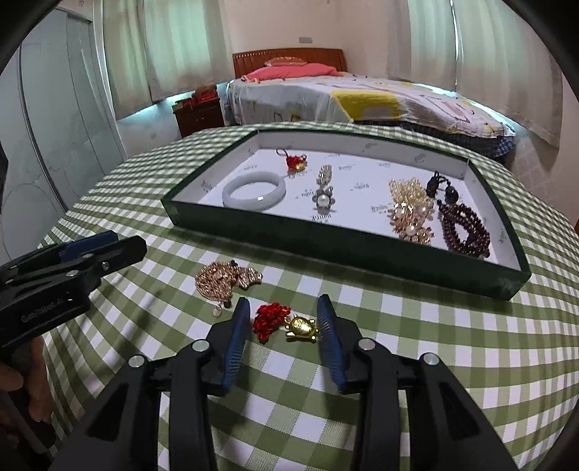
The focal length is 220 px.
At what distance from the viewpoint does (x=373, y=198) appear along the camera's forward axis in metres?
0.21

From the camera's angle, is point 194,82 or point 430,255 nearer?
point 430,255

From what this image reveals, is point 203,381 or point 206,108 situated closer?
point 203,381

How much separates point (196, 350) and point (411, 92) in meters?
1.16

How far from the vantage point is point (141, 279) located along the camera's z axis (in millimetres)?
170

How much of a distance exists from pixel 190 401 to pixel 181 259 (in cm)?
14.9

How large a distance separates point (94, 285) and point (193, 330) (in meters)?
0.07

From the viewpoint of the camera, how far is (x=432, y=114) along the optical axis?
52.6cm

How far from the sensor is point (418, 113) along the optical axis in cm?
51.3

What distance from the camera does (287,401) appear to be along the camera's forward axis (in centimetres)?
9.7

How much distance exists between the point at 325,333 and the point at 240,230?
110 mm

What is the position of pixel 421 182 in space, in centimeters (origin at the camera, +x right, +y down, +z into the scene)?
(17.5, -8.3, 22.9)

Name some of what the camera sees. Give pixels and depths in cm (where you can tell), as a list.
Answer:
- red charm (294, 162): 26.2 cm
- dark green tray (325, 236): 14.3 cm
- pearl ring (323, 198)
- red-corded gold turtle charm (290, 322): 12.6 cm
- white bangle (253, 190)
- dark red bead bracelet (464, 228)

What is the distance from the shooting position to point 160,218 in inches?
9.25

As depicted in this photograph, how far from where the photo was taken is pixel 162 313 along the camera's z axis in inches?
5.67

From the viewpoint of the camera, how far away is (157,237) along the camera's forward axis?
210mm

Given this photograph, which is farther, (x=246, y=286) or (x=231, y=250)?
(x=231, y=250)

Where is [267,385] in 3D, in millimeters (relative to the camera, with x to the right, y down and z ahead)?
(-8, 75, 105)
